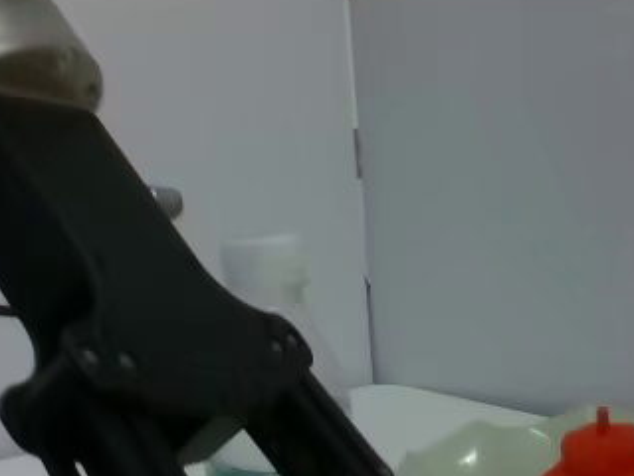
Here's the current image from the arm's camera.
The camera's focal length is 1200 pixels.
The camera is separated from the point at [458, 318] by 0.972 m.
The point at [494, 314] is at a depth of 0.938 m.
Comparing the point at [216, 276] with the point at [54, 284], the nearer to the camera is the point at [54, 284].
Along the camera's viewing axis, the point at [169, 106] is 0.966 m out.
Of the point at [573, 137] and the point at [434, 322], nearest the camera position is the point at [573, 137].
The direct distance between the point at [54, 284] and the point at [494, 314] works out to 0.672 m.
